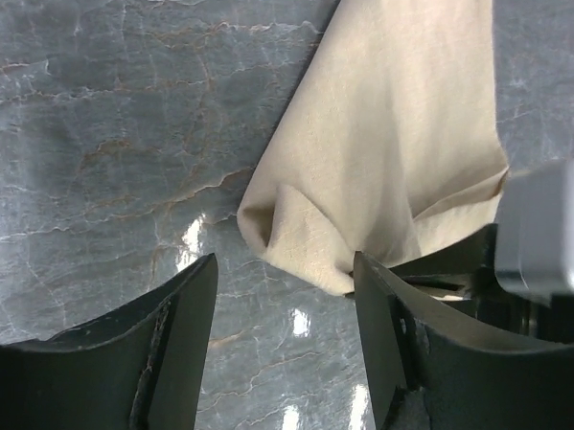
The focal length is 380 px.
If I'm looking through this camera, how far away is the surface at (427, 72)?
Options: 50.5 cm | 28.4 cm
28.4 cm

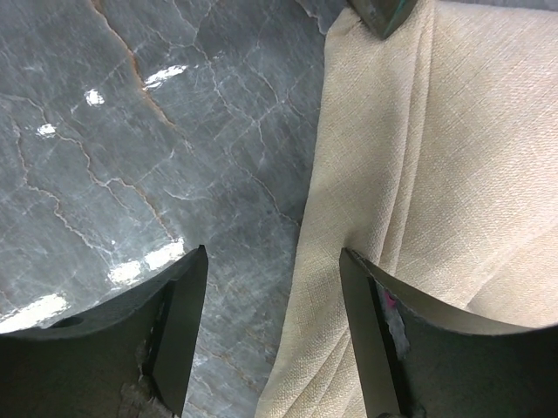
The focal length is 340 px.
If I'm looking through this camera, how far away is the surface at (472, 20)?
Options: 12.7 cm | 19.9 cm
12.7 cm

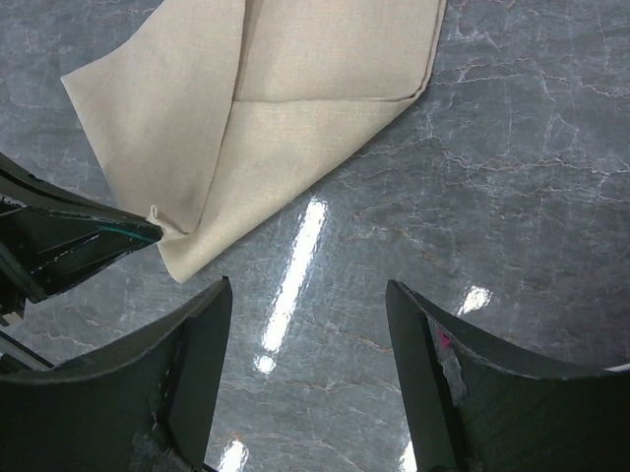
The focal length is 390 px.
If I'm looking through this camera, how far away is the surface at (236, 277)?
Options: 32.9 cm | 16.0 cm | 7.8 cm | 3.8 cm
32.9 cm

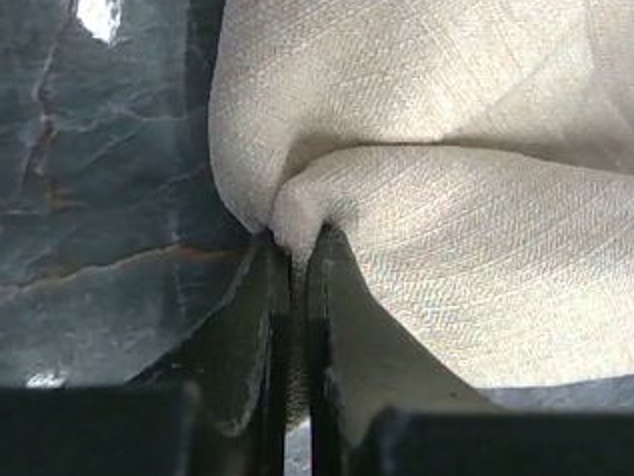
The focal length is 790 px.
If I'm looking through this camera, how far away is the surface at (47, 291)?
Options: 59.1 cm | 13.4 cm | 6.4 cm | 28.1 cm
13.4 cm

